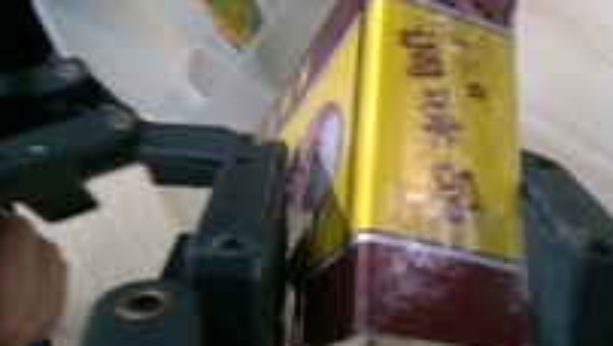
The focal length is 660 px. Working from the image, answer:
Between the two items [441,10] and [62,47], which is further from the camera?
[62,47]

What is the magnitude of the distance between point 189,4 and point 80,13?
0.063 meters

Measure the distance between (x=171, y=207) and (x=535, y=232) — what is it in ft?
0.911

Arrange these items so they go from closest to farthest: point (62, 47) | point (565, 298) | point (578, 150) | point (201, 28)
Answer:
1. point (565, 298)
2. point (578, 150)
3. point (62, 47)
4. point (201, 28)

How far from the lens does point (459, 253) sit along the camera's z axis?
8.1 cm

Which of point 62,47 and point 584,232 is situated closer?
point 584,232

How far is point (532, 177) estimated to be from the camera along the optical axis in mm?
89

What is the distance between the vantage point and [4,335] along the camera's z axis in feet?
0.686

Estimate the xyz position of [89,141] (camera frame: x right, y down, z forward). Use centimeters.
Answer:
(-5.9, -0.9, 17.9)

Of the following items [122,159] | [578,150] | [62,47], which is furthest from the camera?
[62,47]

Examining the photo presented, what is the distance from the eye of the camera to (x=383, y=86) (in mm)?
87

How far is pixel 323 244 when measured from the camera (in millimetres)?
89

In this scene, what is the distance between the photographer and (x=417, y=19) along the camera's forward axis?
0.301 ft

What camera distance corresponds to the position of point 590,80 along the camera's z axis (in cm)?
21.3

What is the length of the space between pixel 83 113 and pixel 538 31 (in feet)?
0.520

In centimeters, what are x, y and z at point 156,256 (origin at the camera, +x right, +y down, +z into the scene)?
(-7.5, 4.1, 33.3)

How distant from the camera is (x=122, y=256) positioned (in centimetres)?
35.2

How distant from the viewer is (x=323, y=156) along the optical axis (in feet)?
0.324

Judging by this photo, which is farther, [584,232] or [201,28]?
[201,28]

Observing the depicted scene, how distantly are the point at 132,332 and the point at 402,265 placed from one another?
3.1cm

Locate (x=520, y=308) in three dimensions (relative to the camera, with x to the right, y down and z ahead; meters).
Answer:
(0.026, 0.017, 0.081)

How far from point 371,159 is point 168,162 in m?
0.108
